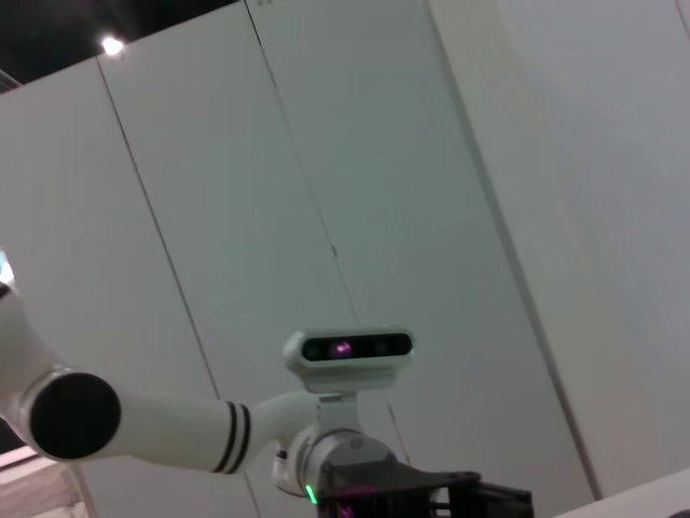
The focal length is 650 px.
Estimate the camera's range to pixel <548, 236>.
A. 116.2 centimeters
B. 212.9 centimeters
A
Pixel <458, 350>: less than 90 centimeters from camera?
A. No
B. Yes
A
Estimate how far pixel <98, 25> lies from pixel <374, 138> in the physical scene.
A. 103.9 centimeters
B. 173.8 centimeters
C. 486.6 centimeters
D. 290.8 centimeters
D
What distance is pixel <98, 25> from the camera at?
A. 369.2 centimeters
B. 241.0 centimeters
A
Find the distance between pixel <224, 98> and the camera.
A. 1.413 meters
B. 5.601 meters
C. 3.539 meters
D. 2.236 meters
A
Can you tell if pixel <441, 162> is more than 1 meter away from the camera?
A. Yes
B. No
A
